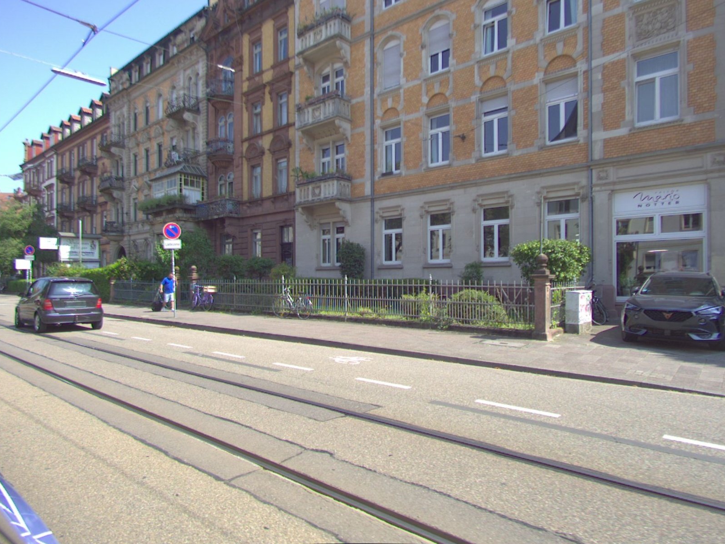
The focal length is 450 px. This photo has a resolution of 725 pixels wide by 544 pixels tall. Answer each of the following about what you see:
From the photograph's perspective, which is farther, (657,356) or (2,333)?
(2,333)

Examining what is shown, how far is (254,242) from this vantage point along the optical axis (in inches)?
1082

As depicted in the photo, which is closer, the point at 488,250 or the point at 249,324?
the point at 249,324

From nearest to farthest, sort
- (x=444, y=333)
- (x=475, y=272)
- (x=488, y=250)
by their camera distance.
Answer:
(x=444, y=333), (x=475, y=272), (x=488, y=250)

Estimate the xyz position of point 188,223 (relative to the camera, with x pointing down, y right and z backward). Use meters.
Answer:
(-3.10, -11.32, -29.50)

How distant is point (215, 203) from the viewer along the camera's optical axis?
28.1m

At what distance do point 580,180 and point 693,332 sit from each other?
7.82 metres

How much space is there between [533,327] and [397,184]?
11368mm

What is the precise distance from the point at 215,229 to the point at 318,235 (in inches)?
386

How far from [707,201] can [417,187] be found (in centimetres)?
994

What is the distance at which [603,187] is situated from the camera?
14593mm

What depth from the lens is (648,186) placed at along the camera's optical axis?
45.8 feet

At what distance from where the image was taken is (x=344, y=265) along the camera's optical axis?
2077 centimetres

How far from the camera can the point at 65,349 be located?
9.16m

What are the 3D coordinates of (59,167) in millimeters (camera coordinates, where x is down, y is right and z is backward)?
(-11364, -34072, -50839)

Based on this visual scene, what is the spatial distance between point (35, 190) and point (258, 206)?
142 ft

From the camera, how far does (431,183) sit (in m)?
19.1

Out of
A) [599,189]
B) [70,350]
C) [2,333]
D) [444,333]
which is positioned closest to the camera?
[70,350]

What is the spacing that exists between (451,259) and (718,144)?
9.02 m

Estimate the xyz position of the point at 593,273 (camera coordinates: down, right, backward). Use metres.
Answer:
(0.05, 7.56, -14.77)

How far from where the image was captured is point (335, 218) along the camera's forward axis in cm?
2254

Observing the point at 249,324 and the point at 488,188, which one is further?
the point at 488,188

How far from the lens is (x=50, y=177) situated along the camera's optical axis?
52541 mm
